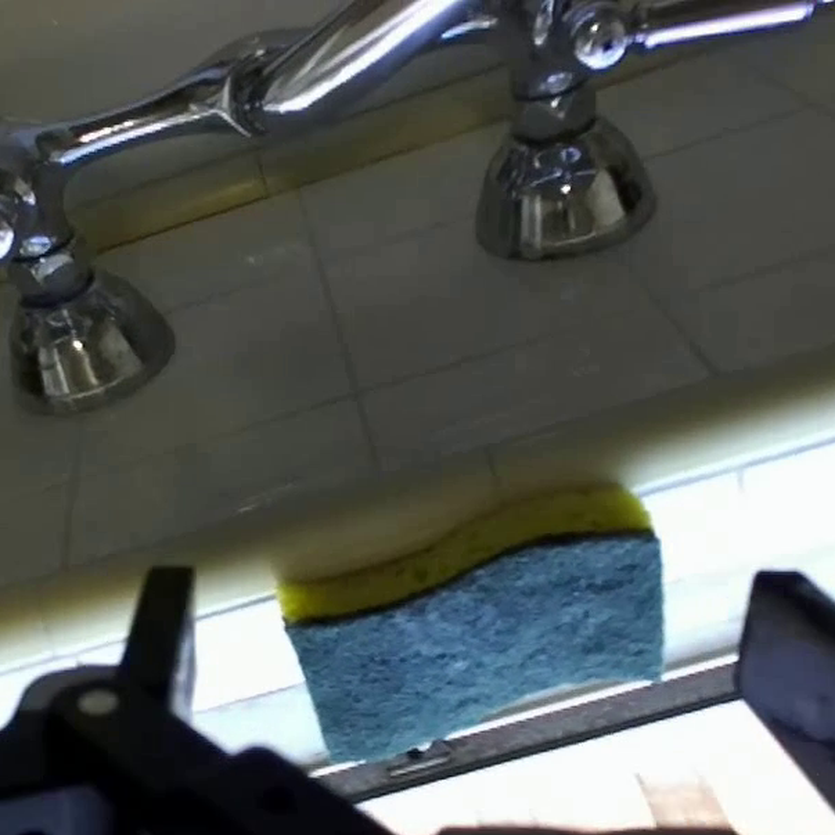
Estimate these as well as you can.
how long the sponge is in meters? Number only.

0.111

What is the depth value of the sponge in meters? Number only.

0.307

